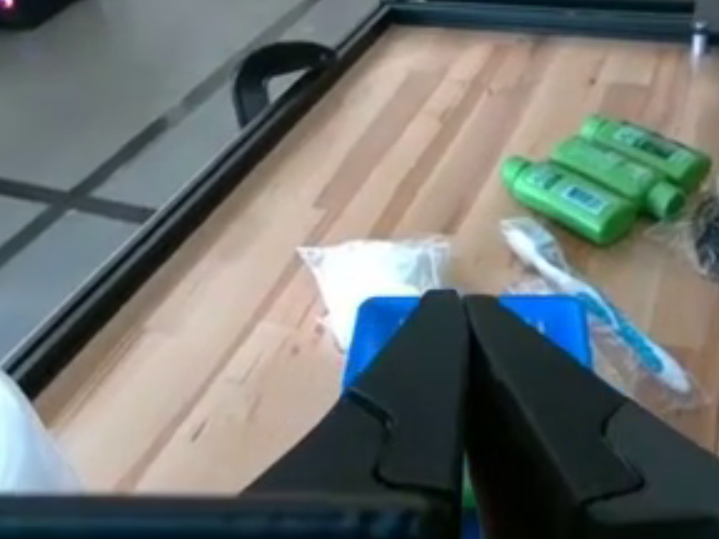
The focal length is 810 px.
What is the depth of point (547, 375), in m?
0.079
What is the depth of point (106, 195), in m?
2.392
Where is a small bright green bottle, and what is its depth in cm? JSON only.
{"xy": [632, 180], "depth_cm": 53.6}
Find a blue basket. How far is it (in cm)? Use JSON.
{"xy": [547, 305], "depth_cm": 40.4}
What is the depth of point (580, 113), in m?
0.674
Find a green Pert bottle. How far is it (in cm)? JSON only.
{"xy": [547, 188], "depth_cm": 54.1}
